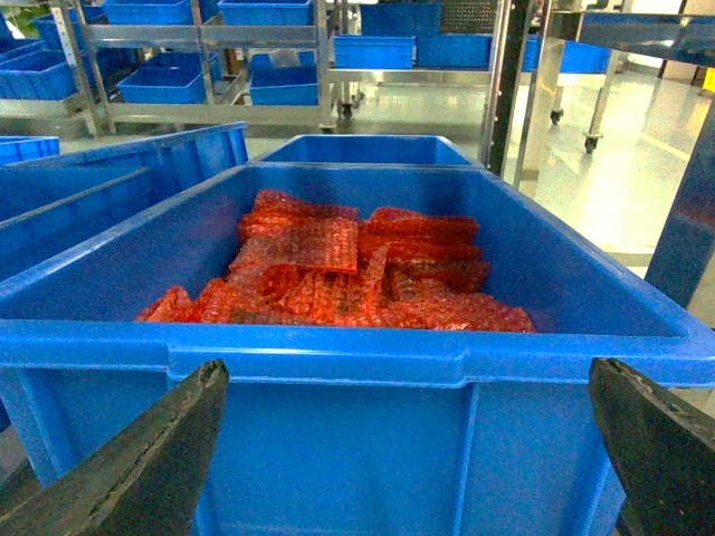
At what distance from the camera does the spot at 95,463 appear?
0.068 m
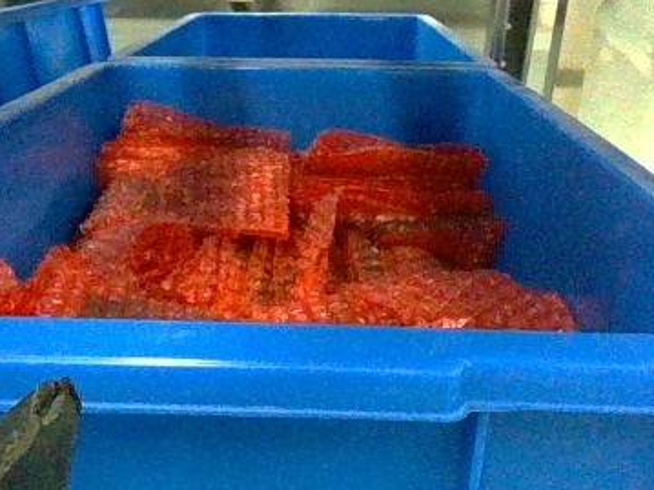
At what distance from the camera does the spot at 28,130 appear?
0.457 m
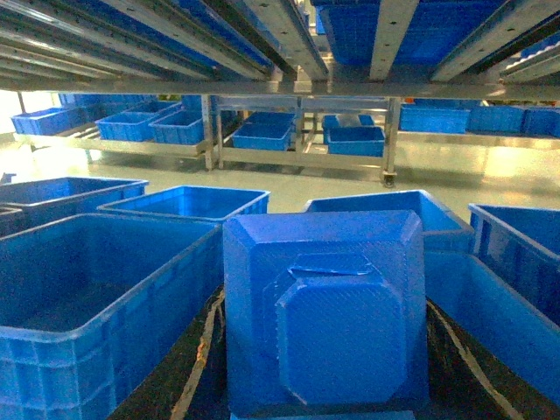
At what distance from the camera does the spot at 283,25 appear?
0.490 m
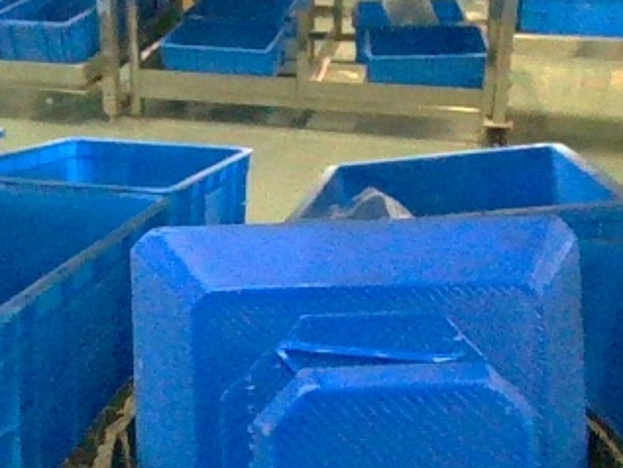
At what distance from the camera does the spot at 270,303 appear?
0.068 m
